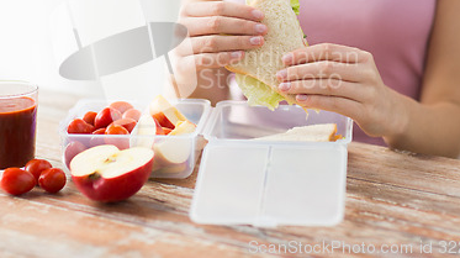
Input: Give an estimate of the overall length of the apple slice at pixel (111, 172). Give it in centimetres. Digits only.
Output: 7.4
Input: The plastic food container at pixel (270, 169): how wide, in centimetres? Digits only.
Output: 13.0
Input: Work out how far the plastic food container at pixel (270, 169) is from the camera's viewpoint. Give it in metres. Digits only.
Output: 0.865
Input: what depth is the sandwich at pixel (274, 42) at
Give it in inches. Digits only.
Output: 37.6
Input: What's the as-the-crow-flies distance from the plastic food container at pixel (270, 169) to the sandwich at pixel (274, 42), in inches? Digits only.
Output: 5.8
